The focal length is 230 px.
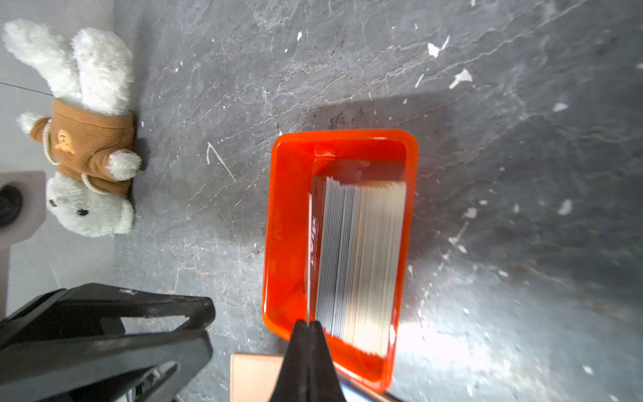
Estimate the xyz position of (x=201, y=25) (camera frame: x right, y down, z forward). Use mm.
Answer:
(-148, -202, 274)

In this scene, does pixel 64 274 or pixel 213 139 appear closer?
pixel 213 139

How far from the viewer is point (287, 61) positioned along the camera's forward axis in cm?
20.5

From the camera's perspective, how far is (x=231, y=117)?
0.813 ft

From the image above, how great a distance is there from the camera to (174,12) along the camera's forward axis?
1.014ft

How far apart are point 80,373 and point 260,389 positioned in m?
0.144

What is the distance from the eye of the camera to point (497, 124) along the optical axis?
130mm

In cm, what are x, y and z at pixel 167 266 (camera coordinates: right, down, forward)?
(-23.4, 9.3, 33.5)

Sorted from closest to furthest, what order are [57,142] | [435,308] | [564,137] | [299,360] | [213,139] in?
[299,360] < [564,137] < [435,308] < [213,139] < [57,142]

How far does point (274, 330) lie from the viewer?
0.166m

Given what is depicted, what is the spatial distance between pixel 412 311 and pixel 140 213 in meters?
0.444

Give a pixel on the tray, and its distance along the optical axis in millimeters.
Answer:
(288, 226), 175 millimeters

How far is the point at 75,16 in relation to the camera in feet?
1.467

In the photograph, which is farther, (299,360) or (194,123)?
(194,123)

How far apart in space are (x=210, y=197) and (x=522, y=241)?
0.281 meters

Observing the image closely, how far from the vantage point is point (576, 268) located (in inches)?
4.60

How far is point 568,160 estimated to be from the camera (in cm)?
11.7

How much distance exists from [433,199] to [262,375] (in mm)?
188
